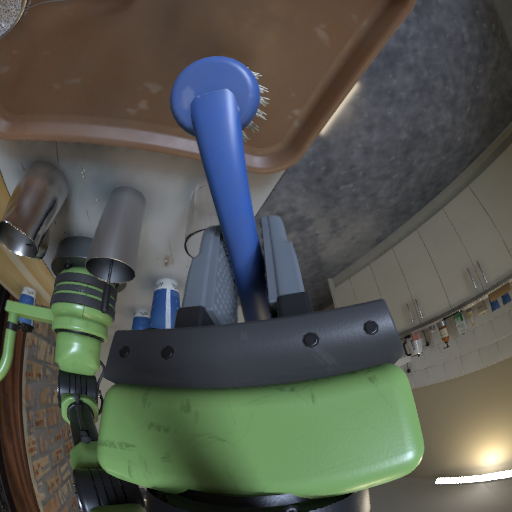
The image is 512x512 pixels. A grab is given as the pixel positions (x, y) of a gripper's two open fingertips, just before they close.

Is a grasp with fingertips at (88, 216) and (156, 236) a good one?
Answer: No

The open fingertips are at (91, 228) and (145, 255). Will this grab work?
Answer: Yes

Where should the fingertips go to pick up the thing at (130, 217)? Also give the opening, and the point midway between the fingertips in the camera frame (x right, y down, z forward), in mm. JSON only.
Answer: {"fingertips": [[85, 232], [148, 250]], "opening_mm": 84, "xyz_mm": [-169, -18, 248]}

